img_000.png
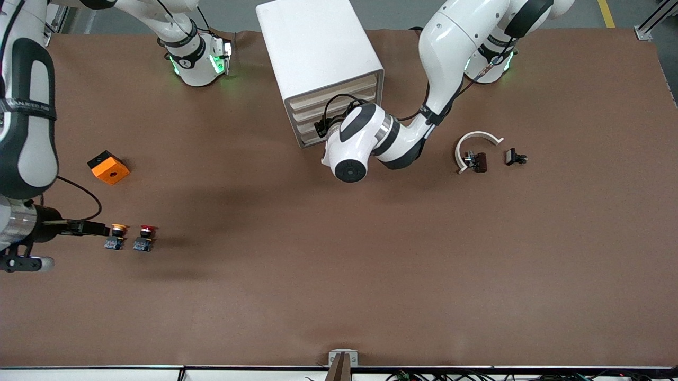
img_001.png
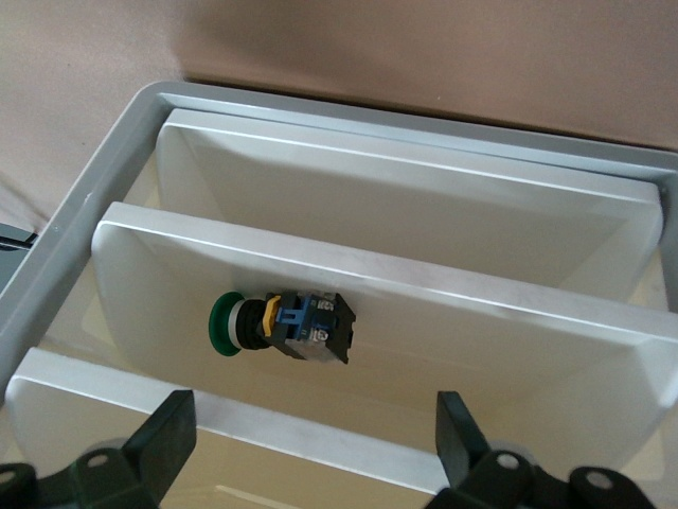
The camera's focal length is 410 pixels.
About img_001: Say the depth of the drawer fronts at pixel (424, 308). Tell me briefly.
186mm from the camera.

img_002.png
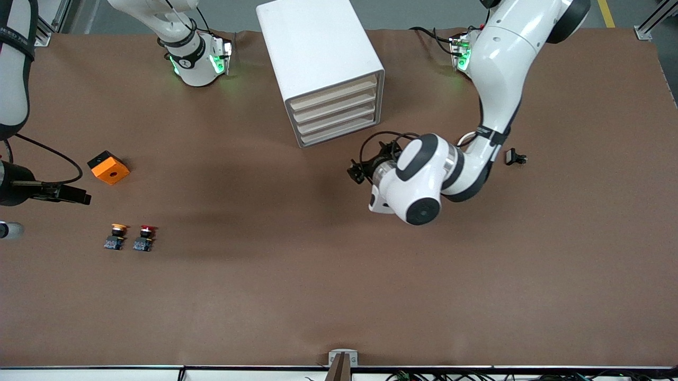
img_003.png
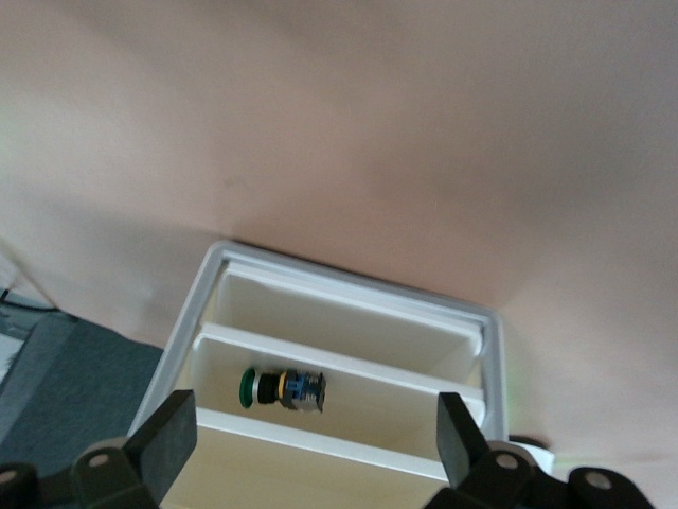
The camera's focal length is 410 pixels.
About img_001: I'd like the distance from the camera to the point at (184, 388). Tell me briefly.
It's 155mm away.

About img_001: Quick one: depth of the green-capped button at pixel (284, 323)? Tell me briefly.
216mm, roughly.

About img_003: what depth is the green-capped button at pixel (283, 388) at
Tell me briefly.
I'd say 377mm.

